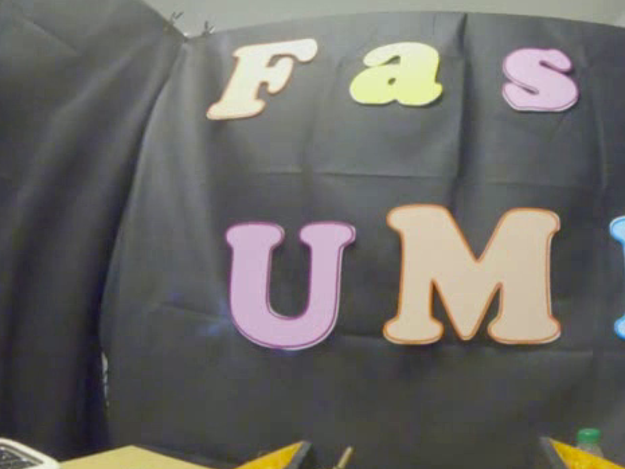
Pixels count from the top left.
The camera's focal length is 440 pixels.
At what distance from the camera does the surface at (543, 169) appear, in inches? about 34.9 inches
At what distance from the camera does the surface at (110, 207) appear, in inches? about 45.7 inches
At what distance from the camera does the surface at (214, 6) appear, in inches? about 61.7 inches
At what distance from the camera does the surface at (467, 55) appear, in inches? about 42.1 inches
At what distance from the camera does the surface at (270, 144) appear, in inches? about 45.2 inches
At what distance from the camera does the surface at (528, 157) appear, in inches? about 35.8 inches
